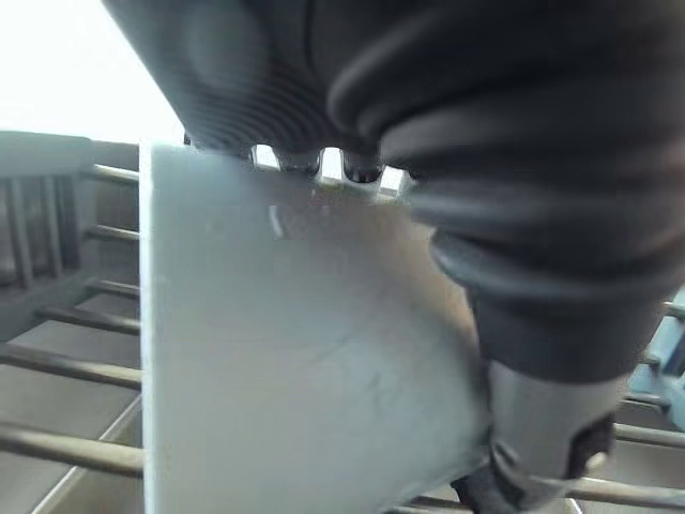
Seen from the camera, the spot at column 234, row 148 lies at a depth of 9 cm.
Seen from the camera, the spot at column 396, row 449 lies at a depth of 8 cm.
Seen from the camera, the spot at column 387, row 392 lies at a depth of 8 cm.
Seen from the camera, the spot at column 212, row 149 lies at a depth of 9 cm.
Seen from the camera, the spot at column 630, row 106 lies at a depth of 4 cm.
Seen from the camera, the spot at column 168, row 97 lies at a depth of 8 cm.
The z-distance from the camera to the spot at column 76, row 142 is 14 cm.
